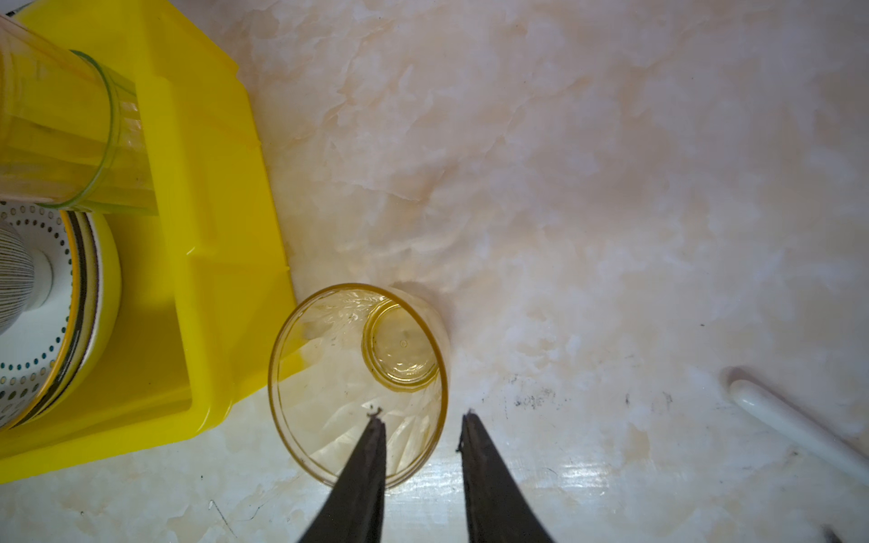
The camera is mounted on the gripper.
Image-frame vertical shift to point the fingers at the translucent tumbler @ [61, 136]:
up
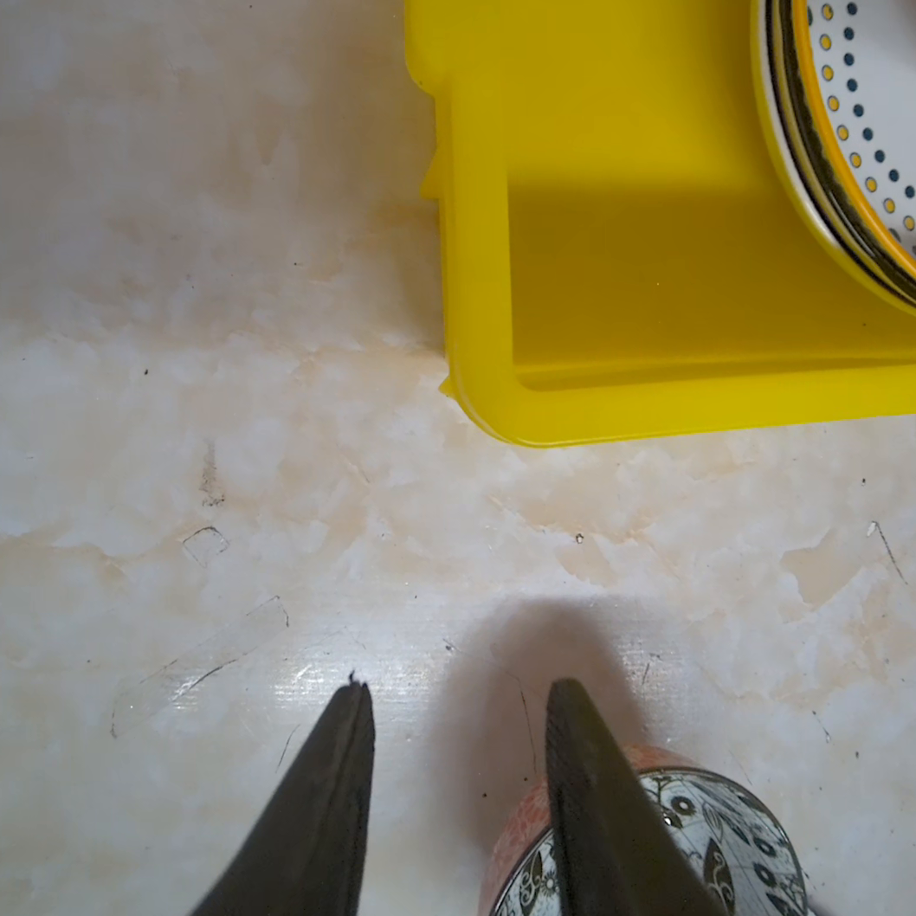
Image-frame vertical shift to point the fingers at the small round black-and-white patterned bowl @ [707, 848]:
down
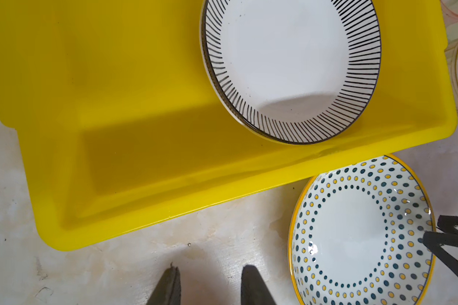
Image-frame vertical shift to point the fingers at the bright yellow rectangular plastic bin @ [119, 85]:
up
